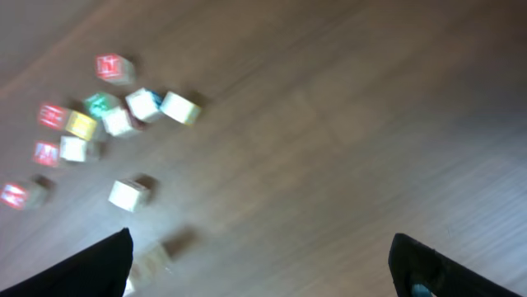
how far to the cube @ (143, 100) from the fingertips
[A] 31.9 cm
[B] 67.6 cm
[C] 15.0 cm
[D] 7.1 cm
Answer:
A
